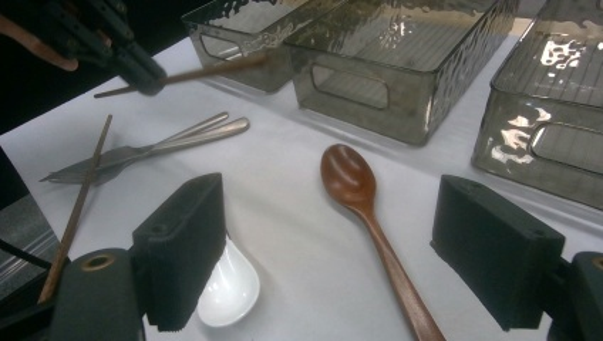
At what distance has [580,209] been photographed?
0.21 meters

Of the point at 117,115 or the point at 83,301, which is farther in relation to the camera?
the point at 117,115

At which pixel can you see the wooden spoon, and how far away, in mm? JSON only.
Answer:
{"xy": [351, 178], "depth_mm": 245}

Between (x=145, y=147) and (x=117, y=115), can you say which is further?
(x=117, y=115)

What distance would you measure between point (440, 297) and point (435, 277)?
0.01 meters

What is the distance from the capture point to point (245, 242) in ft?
0.80

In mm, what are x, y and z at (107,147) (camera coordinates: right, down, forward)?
(-231, -28, 367)

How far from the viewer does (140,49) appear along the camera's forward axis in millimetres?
263

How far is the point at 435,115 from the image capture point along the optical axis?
0.880 ft

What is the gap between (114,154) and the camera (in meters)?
0.34

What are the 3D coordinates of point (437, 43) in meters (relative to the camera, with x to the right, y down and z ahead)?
(0.175, -0.163, 0.394)

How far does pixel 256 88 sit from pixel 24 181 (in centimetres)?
28.7

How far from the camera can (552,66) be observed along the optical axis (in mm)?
331

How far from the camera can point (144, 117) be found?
398 mm

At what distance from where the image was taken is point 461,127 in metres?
0.29

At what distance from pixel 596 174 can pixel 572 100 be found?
0.14 m

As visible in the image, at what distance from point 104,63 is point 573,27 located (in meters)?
0.49

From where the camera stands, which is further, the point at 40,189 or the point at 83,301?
the point at 40,189
